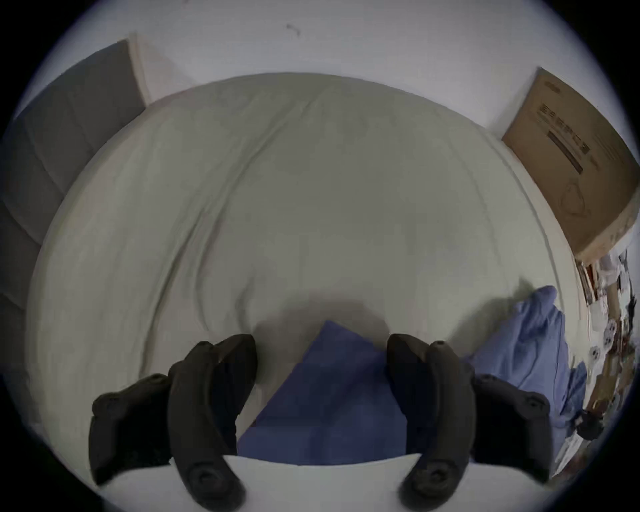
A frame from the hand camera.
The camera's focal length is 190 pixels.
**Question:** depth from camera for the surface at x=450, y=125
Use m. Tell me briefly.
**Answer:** 0.297 m.

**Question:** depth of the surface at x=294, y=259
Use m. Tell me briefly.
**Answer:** 0.113 m or so.

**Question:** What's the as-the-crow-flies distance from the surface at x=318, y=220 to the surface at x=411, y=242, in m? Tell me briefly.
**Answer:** About 0.070 m apart.

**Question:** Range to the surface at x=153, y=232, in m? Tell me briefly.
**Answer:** About 0.109 m from the camera.

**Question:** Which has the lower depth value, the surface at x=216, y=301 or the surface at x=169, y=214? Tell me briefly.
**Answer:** Going with the surface at x=216, y=301.

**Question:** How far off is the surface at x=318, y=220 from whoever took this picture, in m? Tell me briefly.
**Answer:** It's 0.128 m away.

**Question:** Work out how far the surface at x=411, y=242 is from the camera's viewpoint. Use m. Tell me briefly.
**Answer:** Depth: 0.129 m.

